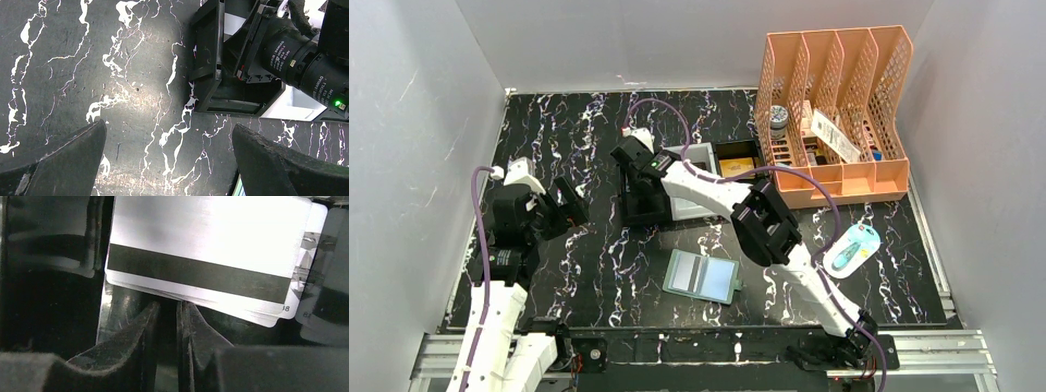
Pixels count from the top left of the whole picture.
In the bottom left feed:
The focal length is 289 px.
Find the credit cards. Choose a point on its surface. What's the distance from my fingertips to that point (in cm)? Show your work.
Where the fingertips would meet: at (168, 306), depth ≈ 14.9 cm
Credit cards: at (206, 235), depth ≈ 13.1 cm
Ahead = object depth - fingertip depth = 13.1 - 14.9 = -1.8 cm
Right of the fingertips ≈ 1.8 cm
Down from the fingertips ≈ -3.4 cm
Total distance = sqrt(ahead^2 + right^2 + down^2) = sqrt((-1.8)^2 + 1.8^2 + (-3.4)^2) = 4.2 cm
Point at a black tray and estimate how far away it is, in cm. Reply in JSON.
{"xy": [45, 205], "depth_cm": 9.1}
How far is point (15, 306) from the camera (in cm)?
8.6
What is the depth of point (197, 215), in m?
0.130
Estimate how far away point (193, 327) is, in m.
0.101
